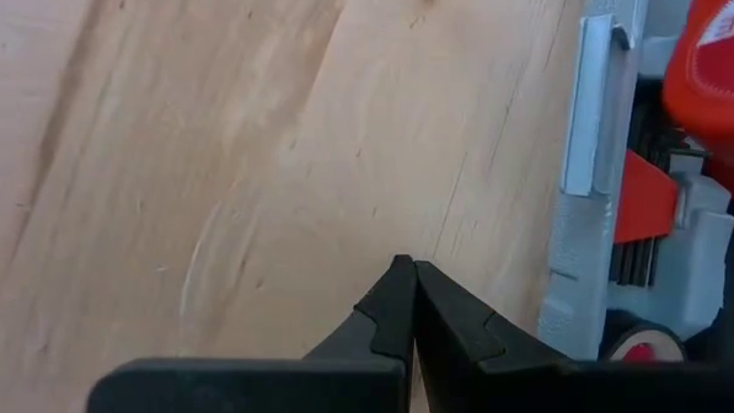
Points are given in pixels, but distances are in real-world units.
The segment joining the spot at [424, 86] and the spot at [332, 193] has a length of 39 mm.
Seen from the camera, the spot at [332, 193] lies at a depth of 103 mm.
The picture puts the spot at [462, 172] at a depth of 116 mm.
From the viewpoint of this photo, the spot at [560, 294] is 118 mm away.
The estimated depth of the spot at [295, 107] from the camera is 99 mm.
